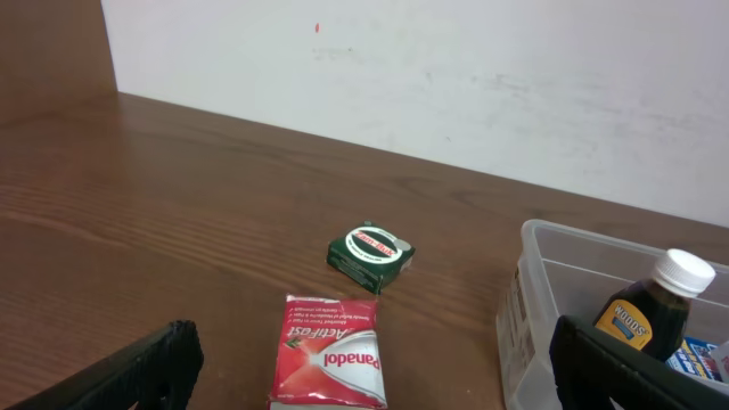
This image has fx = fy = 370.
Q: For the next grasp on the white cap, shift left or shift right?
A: right
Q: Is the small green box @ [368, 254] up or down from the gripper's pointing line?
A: down
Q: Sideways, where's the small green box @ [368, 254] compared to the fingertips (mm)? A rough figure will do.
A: right: 1
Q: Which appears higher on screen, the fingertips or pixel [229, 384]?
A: the fingertips
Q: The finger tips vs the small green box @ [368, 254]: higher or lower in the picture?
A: lower
